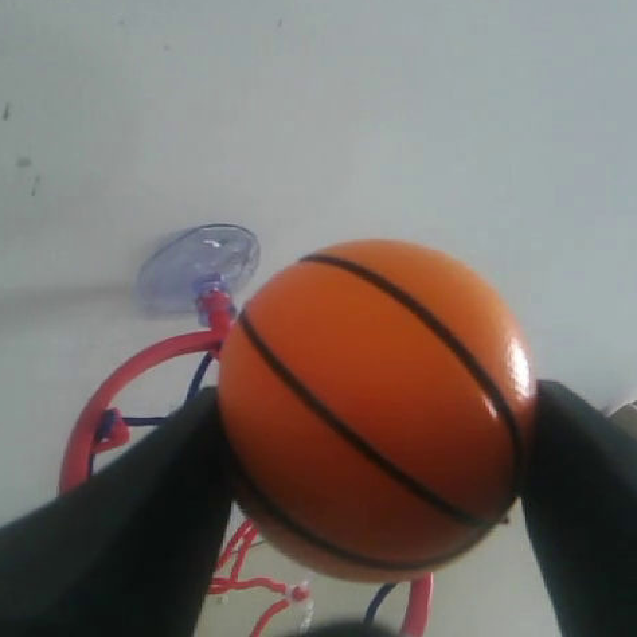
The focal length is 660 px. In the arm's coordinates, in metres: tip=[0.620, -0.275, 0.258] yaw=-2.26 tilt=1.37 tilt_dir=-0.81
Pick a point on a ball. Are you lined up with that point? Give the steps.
Ball: at (378, 407)
Going straight down, the gripper lands at: (386, 461)
Error right in the image ~ -0.013 m
Error up in the image ~ -0.009 m, ignoring height (the point only appears above the landing spot because of the viewpoint)
Image right, in the arm's axes = (cos(yaw), sin(yaw)) = (cos(-2.26), sin(-2.26)) = (-0.636, -0.772)
Image up, in the arm's axes = (-sin(yaw), cos(yaw)) = (0.772, -0.636)
Move = error right * image right + error up * image up = -0.013 * (-0.636, -0.772) + (-0.009) * (0.772, -0.636) = (0.001, 0.016) m
New position = tip + move = (0.620, -0.275) + (0.001, 0.016) = (0.621, -0.259) m
Distance to move = sqrt(0.001**2 + 0.016**2) = 0.016 m
Lined up (within 0.02 m)? 0.016 < 0.02, so yes
